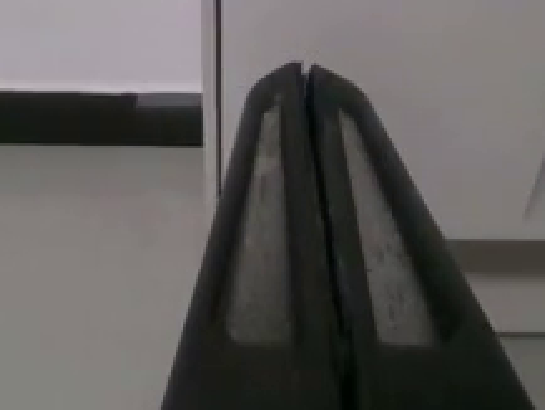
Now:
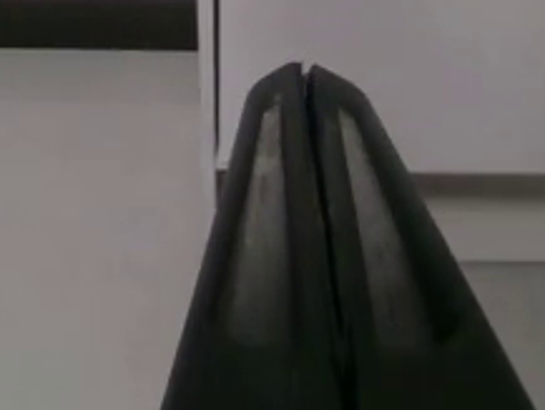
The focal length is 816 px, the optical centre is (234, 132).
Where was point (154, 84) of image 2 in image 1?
[163, 173]
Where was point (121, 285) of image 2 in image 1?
[132, 354]
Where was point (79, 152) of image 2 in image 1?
[93, 234]
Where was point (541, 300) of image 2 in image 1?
[529, 367]
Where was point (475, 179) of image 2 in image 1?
[462, 255]
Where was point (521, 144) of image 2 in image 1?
[497, 209]
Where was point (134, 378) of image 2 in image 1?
out of view
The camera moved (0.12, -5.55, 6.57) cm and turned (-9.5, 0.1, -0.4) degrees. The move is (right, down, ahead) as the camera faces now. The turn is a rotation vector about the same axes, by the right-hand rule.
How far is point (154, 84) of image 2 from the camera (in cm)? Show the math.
Match in image 1: (163, 173)
Lens distortion: small
Without the rotation = (163, 173) rotated by (9.5, -0.1, 0.4) degrees = (161, 37)
Disparity in y = 37 - 84 = -47 px
Pixels from centre = 37 - 132 = -95 px
Depth = (focal length · move down - pixels from centre · move ahead) / disparity = (816 · (-5.55) - (-95) · 6.57) / (-47) = (-4528.8 - (-624.15)) / (-47) = -3904.65 / (-47) = 83.1 cm
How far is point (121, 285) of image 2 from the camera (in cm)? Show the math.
Match in image 1: (132, 354)
Lens distortion: small
Without the rotation = (132, 354) rotated by (9.5, -0.1, 0.4) degrees = (133, 213)
Disparity in y = 213 - 285 = -72 px
Pixels from centre = 213 - 132 = 81 px
Depth = (focal length · move down - pixels from centre · move ahead) / disparity = (816 · (-5.55) - 81 · 6.57) / (-72) = (-4528.8 - 532.17) / (-72) = -5060.97 / (-72) = 70.3 cm
